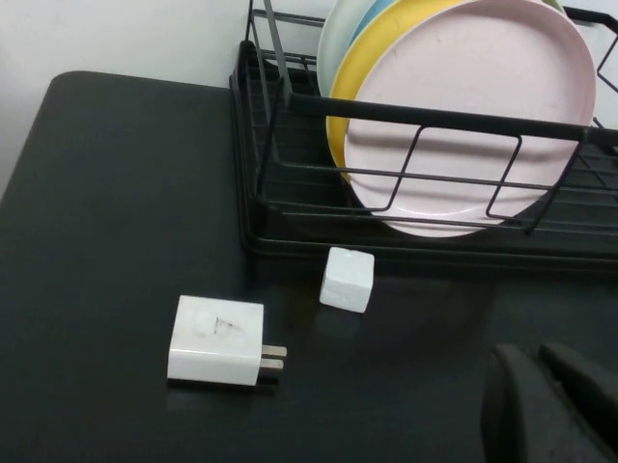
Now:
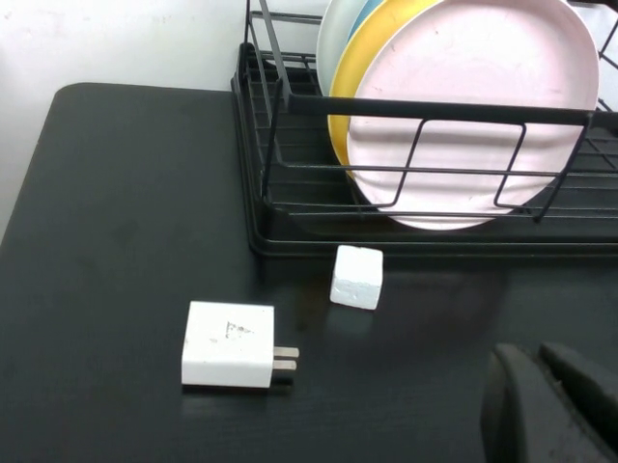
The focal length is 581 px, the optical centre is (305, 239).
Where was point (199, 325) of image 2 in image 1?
[187, 320]
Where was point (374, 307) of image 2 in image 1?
[363, 310]
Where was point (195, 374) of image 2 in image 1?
[182, 369]
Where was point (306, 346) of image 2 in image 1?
[294, 346]
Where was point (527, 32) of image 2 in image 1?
[528, 45]
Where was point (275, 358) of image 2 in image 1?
[263, 356]
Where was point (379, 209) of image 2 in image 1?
[373, 213]
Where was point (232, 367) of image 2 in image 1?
[219, 364]
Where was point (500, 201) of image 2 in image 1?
[492, 211]
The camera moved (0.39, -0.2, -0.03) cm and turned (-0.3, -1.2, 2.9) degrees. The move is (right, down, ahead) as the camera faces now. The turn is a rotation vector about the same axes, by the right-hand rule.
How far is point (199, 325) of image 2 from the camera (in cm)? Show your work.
Same point in image 1: (187, 320)
Lens distortion: small
With the camera's turn undone = (187, 320) rotated by (0.3, 1.2, -2.9) degrees = (204, 322)
Parallax in x = 204 - 199 = 5 px, too small to triangulate
Estimated depth ≈ 35.1 cm
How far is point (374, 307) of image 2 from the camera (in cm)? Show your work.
Same point in image 1: (363, 310)
Lens distortion: small
With the camera's turn undone = (363, 310) rotated by (0.3, 1.2, -2.9) degrees = (379, 304)
Parallax in x = 379 - 374 = 5 px, too small to triangulate
Estimated depth ≈ 42.0 cm
